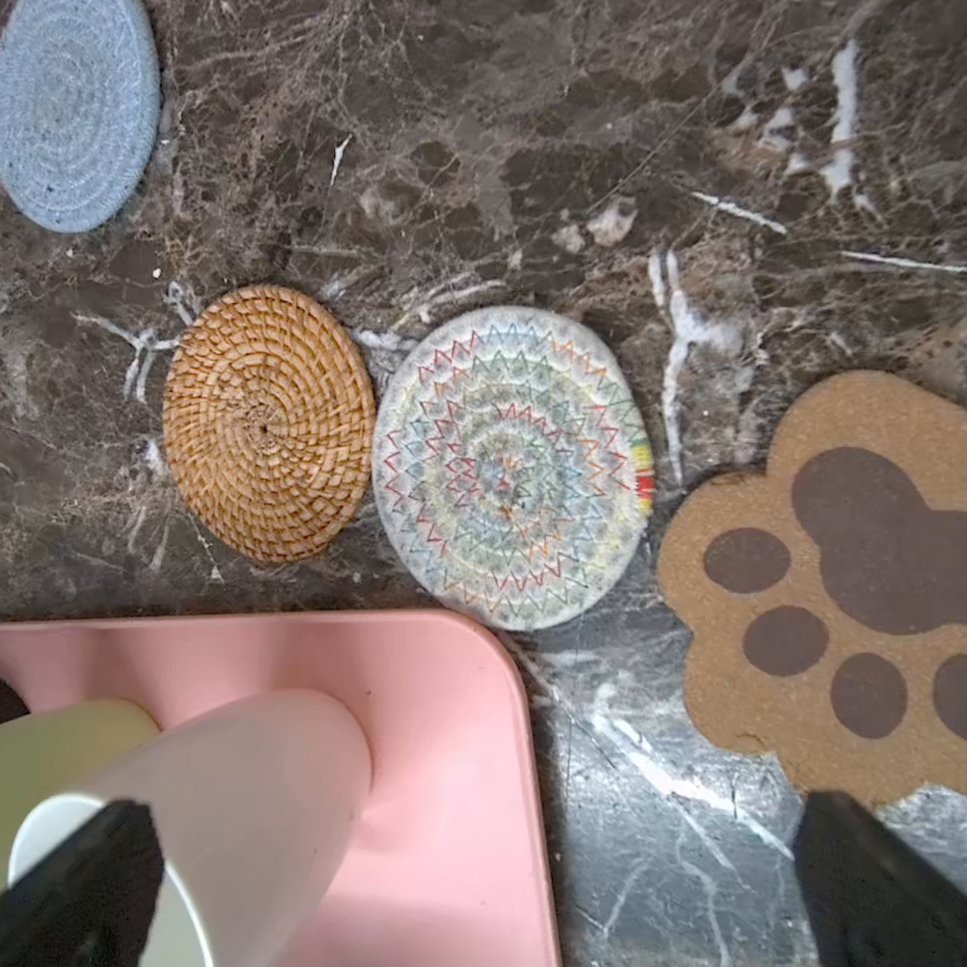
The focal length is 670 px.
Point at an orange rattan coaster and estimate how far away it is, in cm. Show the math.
Pixel: (270, 393)
Opposite edges: (259, 561), (277, 287)
Apparent size = √((277 - 259)² + (561 - 287)²) = 275 px
True size ≈ 10.7 cm
Distance = focal length · true size / apparent size = 670 · 10.7 / 275 = 26.1 cm
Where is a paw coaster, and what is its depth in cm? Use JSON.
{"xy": [880, 583], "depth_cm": 19.8}
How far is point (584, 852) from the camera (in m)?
0.246
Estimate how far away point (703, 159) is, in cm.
21.1
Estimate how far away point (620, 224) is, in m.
0.222
